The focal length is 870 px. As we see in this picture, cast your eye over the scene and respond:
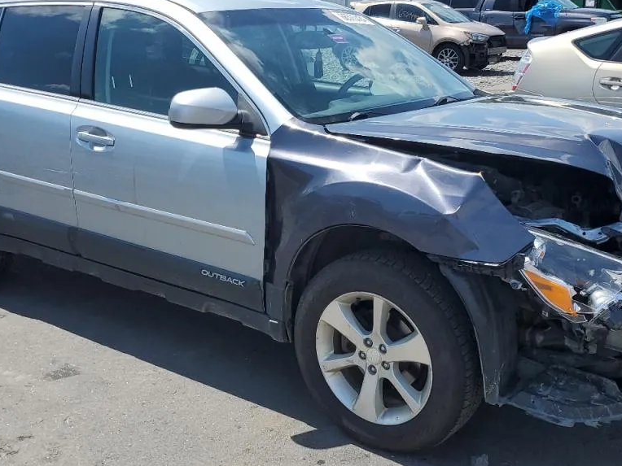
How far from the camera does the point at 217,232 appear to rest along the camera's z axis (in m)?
4.04

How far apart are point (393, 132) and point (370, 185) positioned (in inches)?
13.4

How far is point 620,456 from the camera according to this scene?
3.66 metres

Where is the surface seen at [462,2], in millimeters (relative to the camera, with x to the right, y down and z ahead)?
(4478, -6797, 25563)

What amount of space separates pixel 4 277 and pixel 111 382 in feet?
6.16

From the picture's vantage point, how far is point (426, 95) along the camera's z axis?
4613 millimetres

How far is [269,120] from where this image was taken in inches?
154

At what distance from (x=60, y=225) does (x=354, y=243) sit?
6.11 ft

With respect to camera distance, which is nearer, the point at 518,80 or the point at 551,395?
the point at 551,395

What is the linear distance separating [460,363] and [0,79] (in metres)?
3.31

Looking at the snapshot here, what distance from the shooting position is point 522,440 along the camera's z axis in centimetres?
379

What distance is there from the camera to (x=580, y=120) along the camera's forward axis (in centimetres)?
405

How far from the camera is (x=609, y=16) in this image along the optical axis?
22178 mm

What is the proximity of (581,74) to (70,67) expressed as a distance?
5071mm

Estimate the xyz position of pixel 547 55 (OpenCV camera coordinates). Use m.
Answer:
(2.25, -1.69, 8.24)

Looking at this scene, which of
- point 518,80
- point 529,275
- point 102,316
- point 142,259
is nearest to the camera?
point 529,275

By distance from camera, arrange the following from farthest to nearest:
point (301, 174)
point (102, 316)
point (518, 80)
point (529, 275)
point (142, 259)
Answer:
point (518, 80)
point (102, 316)
point (142, 259)
point (301, 174)
point (529, 275)

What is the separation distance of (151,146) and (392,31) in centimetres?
191

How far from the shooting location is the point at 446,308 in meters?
3.32

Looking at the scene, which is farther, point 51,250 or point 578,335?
point 51,250

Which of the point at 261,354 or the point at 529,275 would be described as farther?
the point at 261,354

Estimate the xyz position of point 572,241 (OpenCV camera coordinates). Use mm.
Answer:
(996, 31, 3308)

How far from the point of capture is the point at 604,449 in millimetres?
3721
